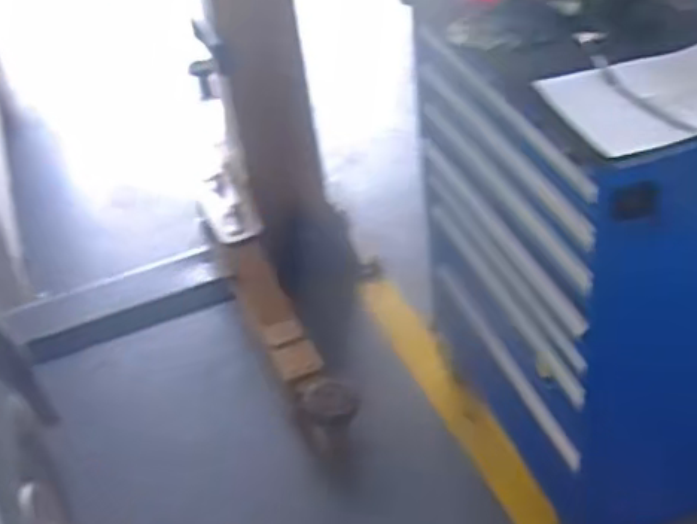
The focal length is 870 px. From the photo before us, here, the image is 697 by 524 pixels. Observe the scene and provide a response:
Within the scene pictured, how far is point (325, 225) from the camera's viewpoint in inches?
87.68

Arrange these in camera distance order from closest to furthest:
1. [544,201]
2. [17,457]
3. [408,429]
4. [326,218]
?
[544,201] < [17,457] < [408,429] < [326,218]

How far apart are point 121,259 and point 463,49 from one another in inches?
61.13

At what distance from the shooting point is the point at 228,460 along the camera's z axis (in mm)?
1936

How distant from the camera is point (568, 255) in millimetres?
1173

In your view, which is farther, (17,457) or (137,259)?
(137,259)

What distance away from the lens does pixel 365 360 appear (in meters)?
2.02

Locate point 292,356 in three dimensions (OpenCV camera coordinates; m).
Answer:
(-0.128, 0.218, 2.023)

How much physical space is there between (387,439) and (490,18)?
38.30 inches

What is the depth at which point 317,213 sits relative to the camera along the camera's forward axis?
222.4 cm

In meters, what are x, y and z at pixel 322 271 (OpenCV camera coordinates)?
(-0.066, 0.025, 2.241)

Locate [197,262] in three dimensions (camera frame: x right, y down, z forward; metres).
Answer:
(-0.433, 0.002, 2.537)

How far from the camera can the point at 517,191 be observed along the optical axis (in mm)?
1285

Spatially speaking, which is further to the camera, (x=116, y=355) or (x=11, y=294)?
(x=116, y=355)

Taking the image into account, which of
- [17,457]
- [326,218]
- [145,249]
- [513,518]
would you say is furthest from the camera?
[145,249]

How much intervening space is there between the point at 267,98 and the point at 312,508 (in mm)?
960

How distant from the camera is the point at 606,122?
1.08 m

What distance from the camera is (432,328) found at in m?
2.11

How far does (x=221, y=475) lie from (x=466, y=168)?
89.1 cm

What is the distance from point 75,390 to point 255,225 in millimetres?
596

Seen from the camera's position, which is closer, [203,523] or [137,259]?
[203,523]

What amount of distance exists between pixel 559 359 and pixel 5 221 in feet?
4.51

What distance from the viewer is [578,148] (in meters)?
1.08
